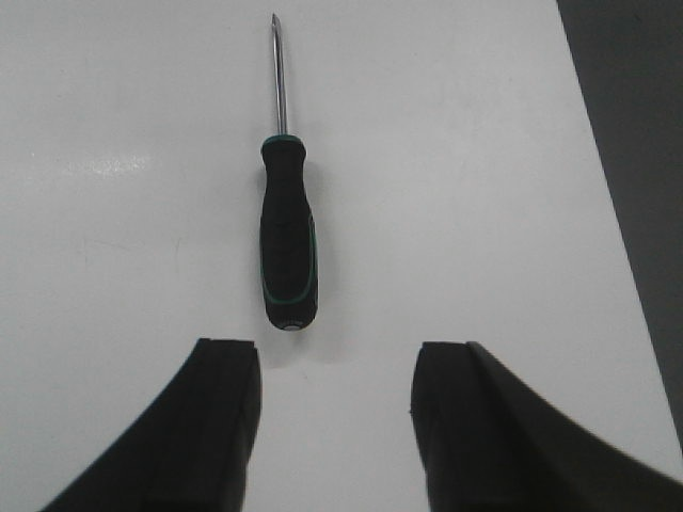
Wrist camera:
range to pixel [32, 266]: 30 cm
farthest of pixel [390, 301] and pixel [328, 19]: pixel [328, 19]
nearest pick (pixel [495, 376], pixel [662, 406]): pixel [495, 376]
